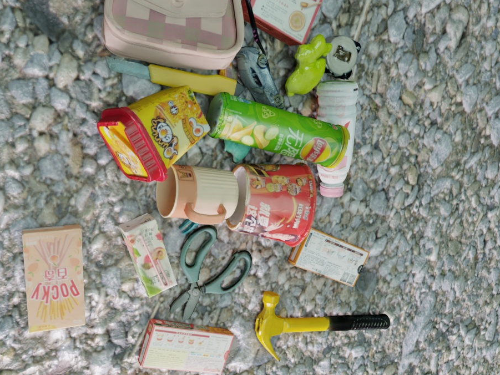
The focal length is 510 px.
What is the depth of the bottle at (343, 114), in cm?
87.5
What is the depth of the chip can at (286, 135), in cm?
78.5
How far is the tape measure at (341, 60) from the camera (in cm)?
85.8
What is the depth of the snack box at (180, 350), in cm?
87.4
